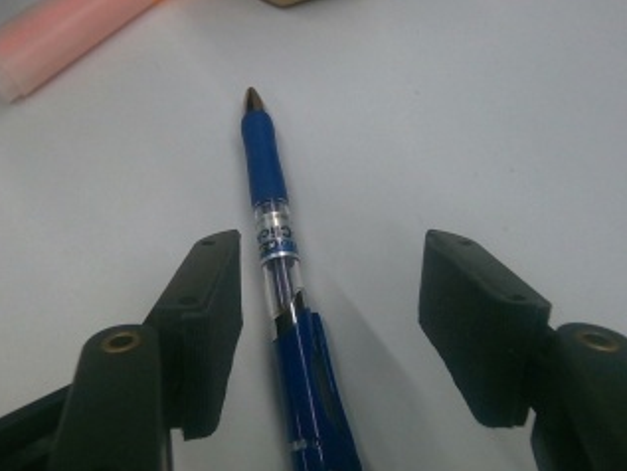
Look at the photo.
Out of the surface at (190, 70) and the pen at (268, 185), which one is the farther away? The surface at (190, 70).
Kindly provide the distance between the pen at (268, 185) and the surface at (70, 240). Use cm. Around 6.6 cm, point to point.
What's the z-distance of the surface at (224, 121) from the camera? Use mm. Somewhere near 162 mm.
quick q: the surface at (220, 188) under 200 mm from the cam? yep
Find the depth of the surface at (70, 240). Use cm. It's 13.2 cm away.
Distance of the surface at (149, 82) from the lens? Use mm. Roughly 170 mm from the viewpoint.
